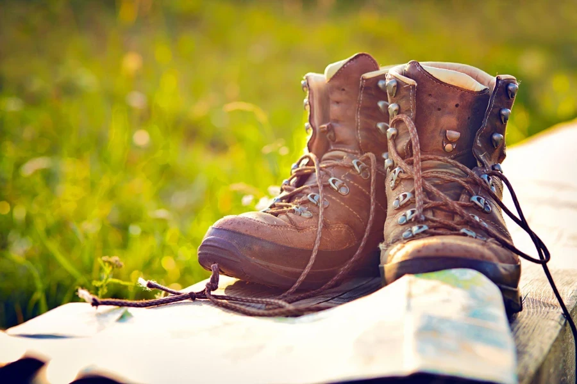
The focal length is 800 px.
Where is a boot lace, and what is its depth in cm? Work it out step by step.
Position in the image: (288, 296)
Endpoints: (93, 306), (375, 191)
Size in the image = √((375 - 93)² + (306 - 191)²) = 305 px
Real size ≈ 27.6 cm
Depth = focal length · real size / size in the image = 800 · 27.6 / 305 = 72.4 cm
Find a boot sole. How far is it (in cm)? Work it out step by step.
Position in the image: (262, 271)
Endpoints: (198, 250), (377, 274)
Size in the image = √((377 - 198)² + (274 - 250)²) = 181 px
Real size ≈ 16.5 cm
Depth = focal length · real size / size in the image = 800 · 16.5 / 181 = 72.9 cm
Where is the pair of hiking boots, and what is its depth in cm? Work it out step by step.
Position in the image: (385, 184)
Endpoints: (208, 268), (508, 117)
Size in the image = √((508 - 208)² + (268 - 117)²) = 336 px
Real size ≈ 30.3 cm
Depth = focal length · real size / size in the image = 800 · 30.3 / 336 = 72.1 cm
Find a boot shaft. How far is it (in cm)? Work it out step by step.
Position in the image: (454, 111)
Endpoints: (386, 76), (504, 134)
Size in the image = √((504 - 386)² + (134 - 76)²) = 131 px
Real size ≈ 11.5 cm
Depth = focal length · real size / size in the image = 800 · 11.5 / 131 = 70.2 cm
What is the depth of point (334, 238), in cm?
75.6
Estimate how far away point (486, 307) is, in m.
0.580
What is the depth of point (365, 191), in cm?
77.9
